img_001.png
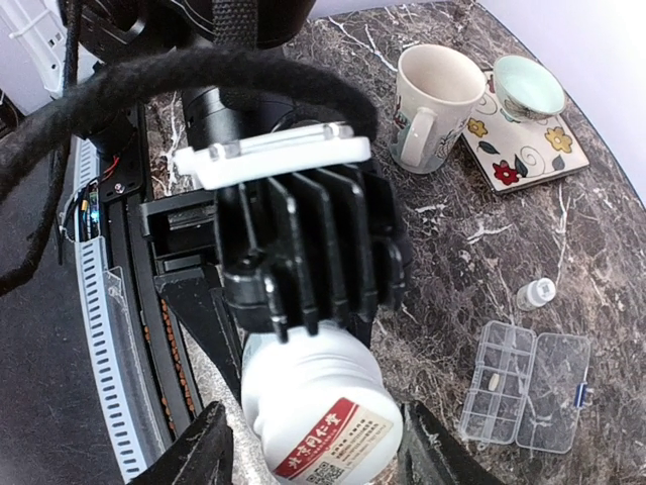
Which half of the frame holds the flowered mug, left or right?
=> right
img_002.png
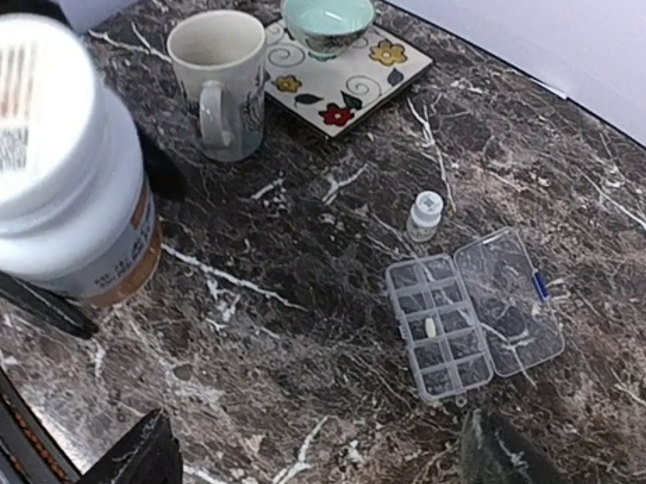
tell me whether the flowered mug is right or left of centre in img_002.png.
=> left
